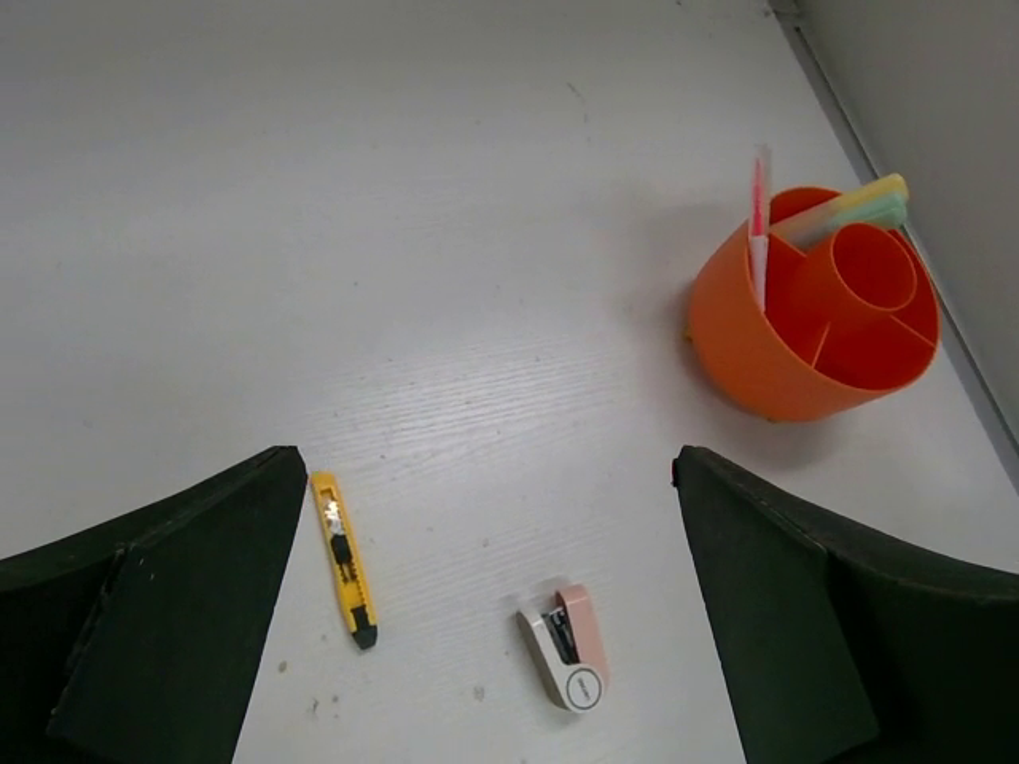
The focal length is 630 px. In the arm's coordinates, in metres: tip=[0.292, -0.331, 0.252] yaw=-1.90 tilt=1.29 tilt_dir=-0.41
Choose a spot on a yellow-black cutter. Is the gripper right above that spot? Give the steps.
Yellow-black cutter: pixel (352, 584)
Going straight down, the gripper lands at: (395, 567)
Offset right in the picture ≈ -0.024 m
Offset up in the picture ≈ -0.010 m
Picture right, in the arm's axes = (cos(yaw), sin(yaw)) = (cos(-1.90), sin(-1.90)) = (-0.323, -0.946)
Picture up, in the arm's axes = (-sin(yaw), cos(yaw)) = (0.946, -0.323)
Move = offset right × picture right + offset up × picture up = -0.024 × (-0.323, -0.946) + (-0.010) × (0.946, -0.323) = (-0.002, 0.026) m
Goal = tip + move = (0.292, -0.331) + (-0.002, 0.026) = (0.290, -0.305) m
Length of the move = √((-0.002)² + 0.026²) = 0.026 m
Lined up (within 0.02 m)? 0.026 ≥ 0.02, so no
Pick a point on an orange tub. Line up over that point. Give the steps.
Orange tub: pixel (847, 333)
Going straight down, the gripper lands at: (395, 567)
Offset right in the picture ≈ 0.266 m
Offset up in the picture ≈ 0.142 m
Picture right, in the arm's axes = (cos(yaw), sin(yaw)) = (cos(-1.90), sin(-1.90)) = (-0.323, -0.946)
Picture up, in the arm's axes = (-sin(yaw), cos(yaw)) = (0.946, -0.323)
Move = offset right × picture right + offset up × picture up = 0.266 × (-0.323, -0.946) + 0.142 × (0.946, -0.323) = (0.048, -0.298) m
Goal = tip + move = (0.292, -0.331) + (0.048, -0.298) = (0.340, -0.629) m
Length of the move = √(0.048² + (-0.298)²) = 0.302 m
Lined up already (within 0.02 m)? 0.302 ≥ 0.02, so no
